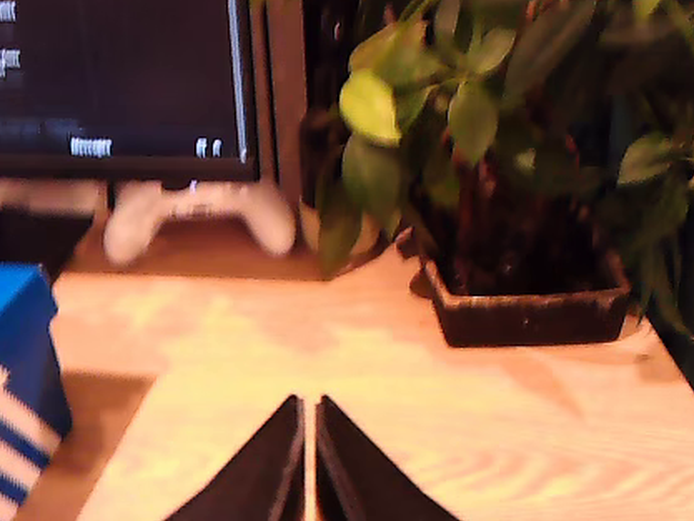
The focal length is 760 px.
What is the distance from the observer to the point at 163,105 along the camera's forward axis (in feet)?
1.570

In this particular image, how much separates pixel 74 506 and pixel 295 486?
1.152 feet

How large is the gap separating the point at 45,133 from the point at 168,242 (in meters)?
0.181

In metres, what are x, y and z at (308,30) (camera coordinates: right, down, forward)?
(-0.029, -0.172, 0.565)

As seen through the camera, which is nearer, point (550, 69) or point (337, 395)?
point (550, 69)

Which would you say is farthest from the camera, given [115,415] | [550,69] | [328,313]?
[328,313]

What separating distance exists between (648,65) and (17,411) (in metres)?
0.385

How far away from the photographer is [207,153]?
0.491 metres

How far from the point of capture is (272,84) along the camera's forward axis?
1.934 feet

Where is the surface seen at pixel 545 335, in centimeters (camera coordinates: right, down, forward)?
(13.3, 5.0, 52.1)

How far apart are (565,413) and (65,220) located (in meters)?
0.457

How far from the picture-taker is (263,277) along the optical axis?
607 mm

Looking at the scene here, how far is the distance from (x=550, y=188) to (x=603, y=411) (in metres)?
0.142

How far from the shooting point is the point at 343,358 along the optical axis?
51.7 centimetres

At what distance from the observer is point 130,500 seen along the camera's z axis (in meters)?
0.413

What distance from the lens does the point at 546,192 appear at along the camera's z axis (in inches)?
19.49

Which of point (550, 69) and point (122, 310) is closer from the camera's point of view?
point (550, 69)

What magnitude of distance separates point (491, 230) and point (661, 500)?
0.219 m

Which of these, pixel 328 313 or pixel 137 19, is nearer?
pixel 137 19

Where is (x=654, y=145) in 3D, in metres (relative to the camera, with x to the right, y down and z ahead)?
(0.172, -0.065, 0.440)

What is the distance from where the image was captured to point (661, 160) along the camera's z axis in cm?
43.8

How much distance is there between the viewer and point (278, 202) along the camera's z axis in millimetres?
635

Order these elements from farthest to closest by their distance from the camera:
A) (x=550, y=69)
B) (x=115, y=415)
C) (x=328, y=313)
(x=328, y=313) > (x=115, y=415) > (x=550, y=69)
